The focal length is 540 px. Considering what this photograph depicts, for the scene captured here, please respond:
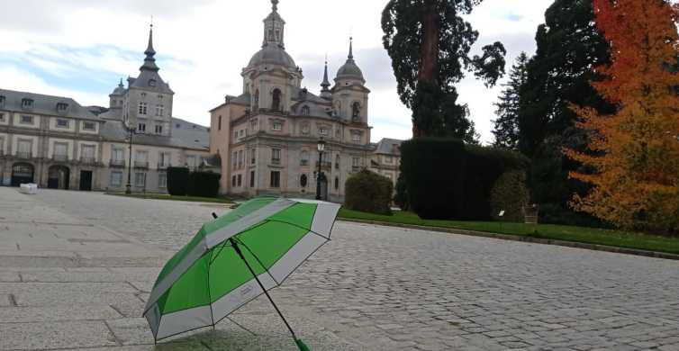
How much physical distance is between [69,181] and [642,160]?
71384 millimetres

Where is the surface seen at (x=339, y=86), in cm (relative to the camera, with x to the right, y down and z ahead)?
(-6, -1150, 7062)

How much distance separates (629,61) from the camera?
21484mm

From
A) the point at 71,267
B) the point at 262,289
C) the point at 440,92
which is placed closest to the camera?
the point at 262,289

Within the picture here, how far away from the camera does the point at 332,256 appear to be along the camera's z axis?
9555 millimetres

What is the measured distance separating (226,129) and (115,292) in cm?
6773

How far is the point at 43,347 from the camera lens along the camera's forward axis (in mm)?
3389

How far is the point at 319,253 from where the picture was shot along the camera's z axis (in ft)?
31.9

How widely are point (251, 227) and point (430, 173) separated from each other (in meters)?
21.7

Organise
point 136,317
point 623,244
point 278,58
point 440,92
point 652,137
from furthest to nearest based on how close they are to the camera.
point 278,58, point 440,92, point 652,137, point 623,244, point 136,317

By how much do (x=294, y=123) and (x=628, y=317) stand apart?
199 feet

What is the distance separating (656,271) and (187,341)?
9.10 metres

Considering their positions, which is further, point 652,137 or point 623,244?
point 652,137

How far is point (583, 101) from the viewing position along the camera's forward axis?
3278 centimetres

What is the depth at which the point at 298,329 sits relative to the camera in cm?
426

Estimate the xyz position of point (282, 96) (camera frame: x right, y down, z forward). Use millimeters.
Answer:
(-6718, -9257, 63969)

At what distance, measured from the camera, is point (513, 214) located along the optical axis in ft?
87.5

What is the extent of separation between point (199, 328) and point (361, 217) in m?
18.8

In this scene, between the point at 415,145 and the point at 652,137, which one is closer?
the point at 652,137

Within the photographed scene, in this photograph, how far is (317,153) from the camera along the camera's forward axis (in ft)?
214

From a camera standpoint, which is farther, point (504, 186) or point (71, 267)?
point (504, 186)

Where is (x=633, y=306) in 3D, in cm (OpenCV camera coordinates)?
(321, 143, 595)

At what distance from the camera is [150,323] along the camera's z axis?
3312 mm
